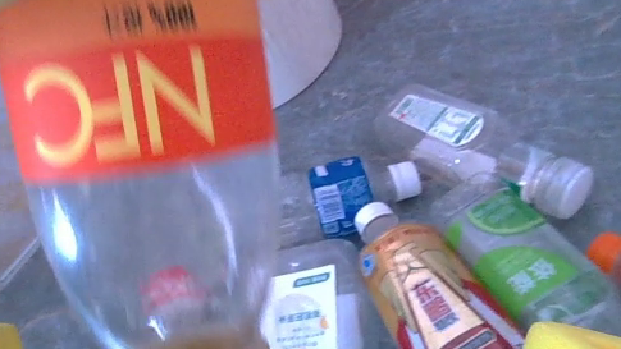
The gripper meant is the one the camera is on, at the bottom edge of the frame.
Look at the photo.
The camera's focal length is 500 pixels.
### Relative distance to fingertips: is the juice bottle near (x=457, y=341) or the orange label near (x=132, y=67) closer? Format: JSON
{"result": "orange label"}

